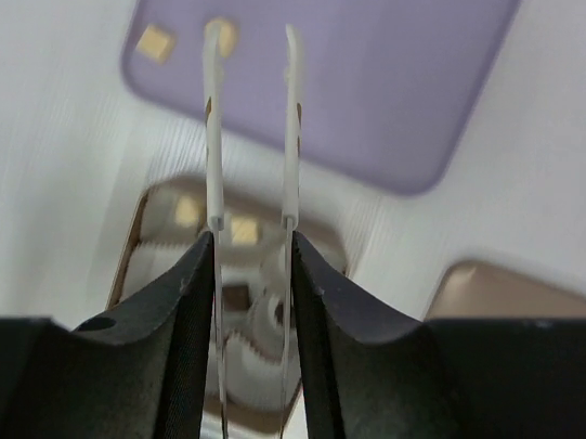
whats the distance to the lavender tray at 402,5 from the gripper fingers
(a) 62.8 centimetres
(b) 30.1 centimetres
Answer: (b) 30.1 centimetres
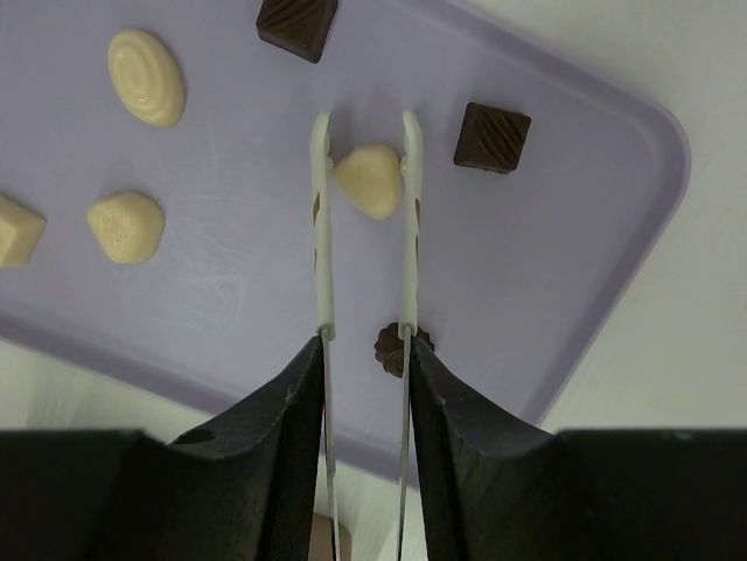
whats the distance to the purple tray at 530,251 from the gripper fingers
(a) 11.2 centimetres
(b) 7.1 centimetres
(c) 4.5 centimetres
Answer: (a) 11.2 centimetres
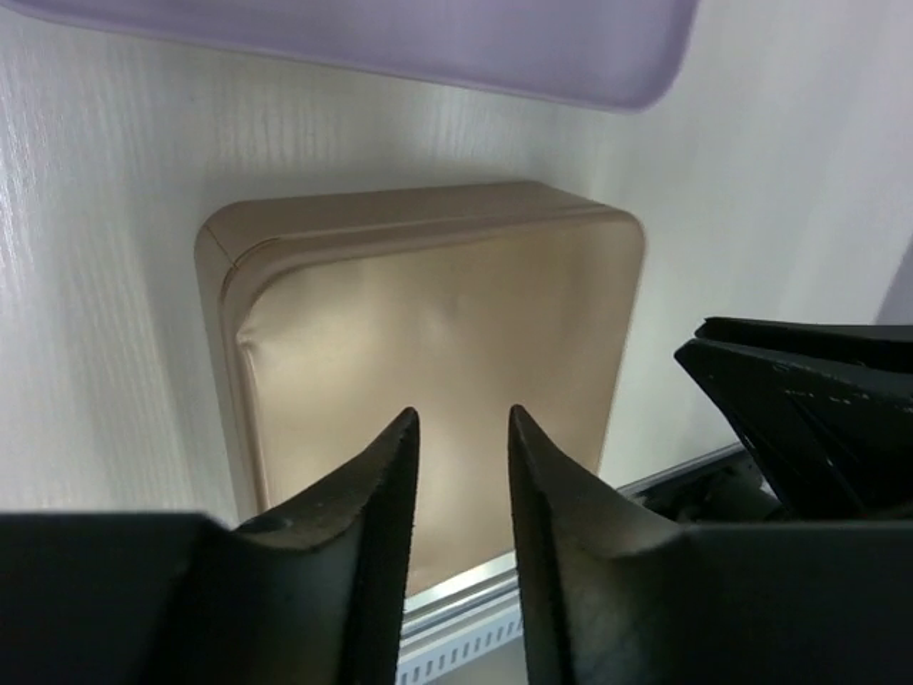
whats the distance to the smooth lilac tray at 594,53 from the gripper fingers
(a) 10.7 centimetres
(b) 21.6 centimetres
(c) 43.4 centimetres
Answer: (b) 21.6 centimetres
